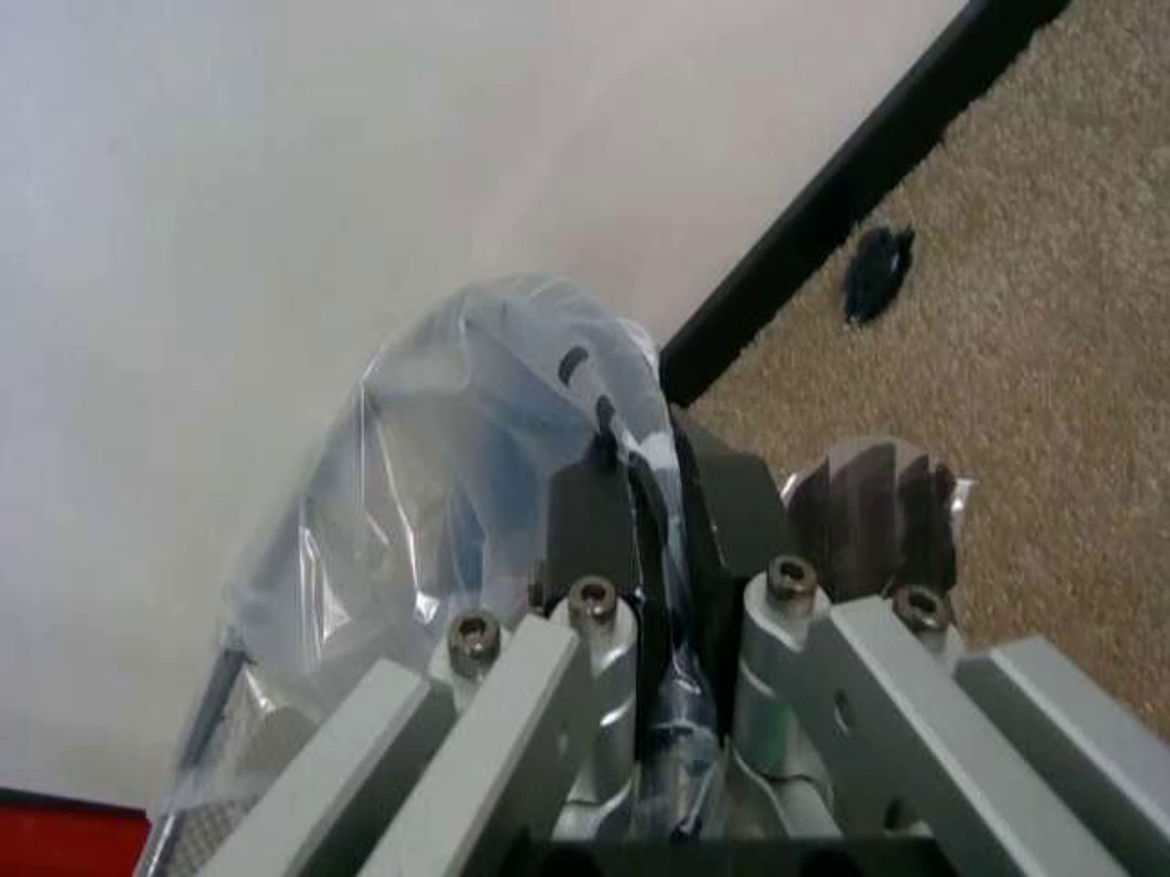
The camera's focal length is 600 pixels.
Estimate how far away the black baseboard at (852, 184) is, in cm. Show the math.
Physical size ≈ 4.3 cm
Edge pixels: (829, 162), (874, 205)
Apparent size = sqrt((874 - 829)^2 + (205 - 162)^2) = 62 px
Depth = focal length * physical size / apparent size = 600 * 4.3 / 62 = 41.6 cm
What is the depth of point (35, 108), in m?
0.32
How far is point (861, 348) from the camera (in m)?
0.40
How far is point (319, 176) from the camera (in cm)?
36.7
